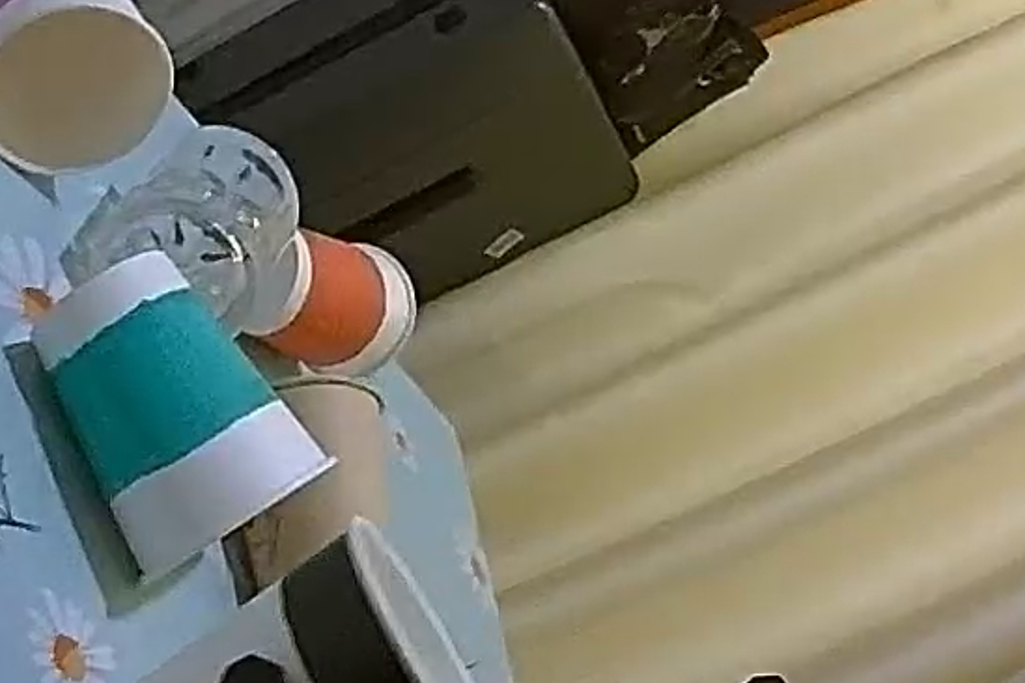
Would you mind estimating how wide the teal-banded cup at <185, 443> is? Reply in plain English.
Just about 6.0 cm.
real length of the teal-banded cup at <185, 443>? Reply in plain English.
I'd guess 9.1 cm.
